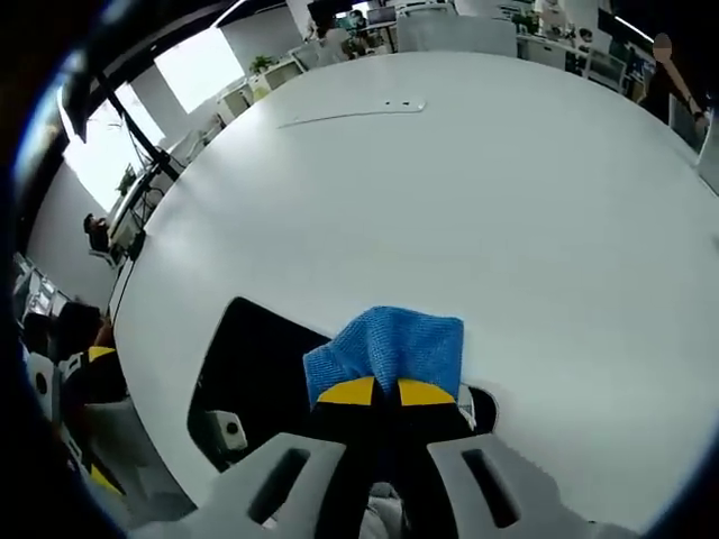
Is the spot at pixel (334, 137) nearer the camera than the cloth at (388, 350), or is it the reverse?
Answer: The cloth at (388, 350), I think.
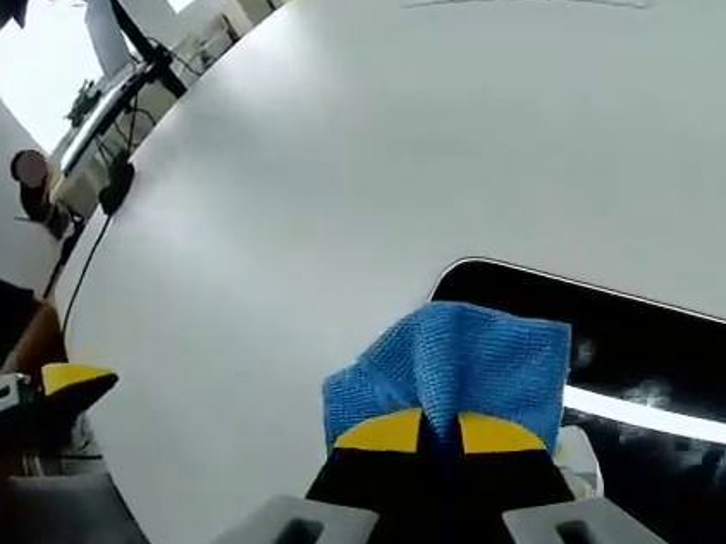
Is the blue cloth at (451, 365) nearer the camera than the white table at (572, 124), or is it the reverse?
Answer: The blue cloth, I think.
